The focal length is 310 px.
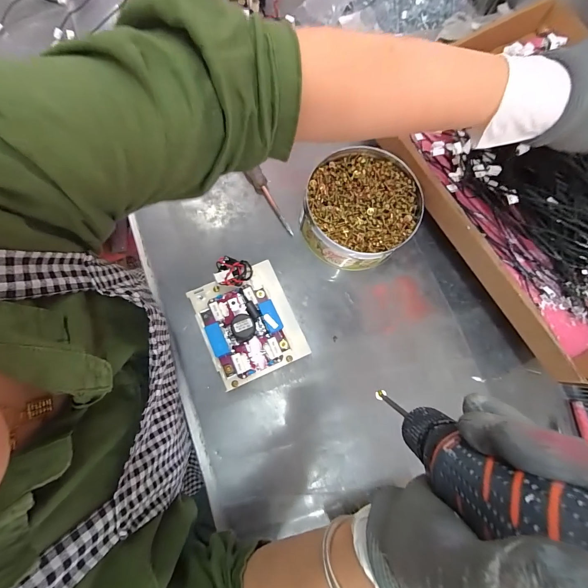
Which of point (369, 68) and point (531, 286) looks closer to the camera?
point (369, 68)

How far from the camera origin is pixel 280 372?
1.299 ft

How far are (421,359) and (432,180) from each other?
219mm

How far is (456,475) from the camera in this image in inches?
5.59

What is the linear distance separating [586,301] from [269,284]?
373mm

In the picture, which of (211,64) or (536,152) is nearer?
(211,64)

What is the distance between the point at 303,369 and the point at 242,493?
0.16 meters

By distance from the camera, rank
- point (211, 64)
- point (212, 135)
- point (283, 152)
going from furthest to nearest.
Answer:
point (283, 152) → point (212, 135) → point (211, 64)

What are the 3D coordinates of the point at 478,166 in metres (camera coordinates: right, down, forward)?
(0.224, -0.155, 0.403)

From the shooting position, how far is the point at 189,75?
185 mm

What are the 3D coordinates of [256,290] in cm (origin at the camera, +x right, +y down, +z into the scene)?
(-4.8, -0.4, 38.3)

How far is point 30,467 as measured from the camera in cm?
15.2

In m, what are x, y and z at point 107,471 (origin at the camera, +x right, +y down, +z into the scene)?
(-0.132, 0.125, 0.206)

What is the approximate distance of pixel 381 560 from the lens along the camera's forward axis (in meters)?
0.15

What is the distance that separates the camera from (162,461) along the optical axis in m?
0.26

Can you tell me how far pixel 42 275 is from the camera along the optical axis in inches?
7.04

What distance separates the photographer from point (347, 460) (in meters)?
0.38

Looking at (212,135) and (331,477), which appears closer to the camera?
(212,135)

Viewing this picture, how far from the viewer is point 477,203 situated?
423mm

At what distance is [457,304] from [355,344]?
0.502 feet

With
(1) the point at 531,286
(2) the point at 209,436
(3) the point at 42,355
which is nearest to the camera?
(3) the point at 42,355

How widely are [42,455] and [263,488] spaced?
10.61 inches

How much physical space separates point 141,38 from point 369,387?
0.39m
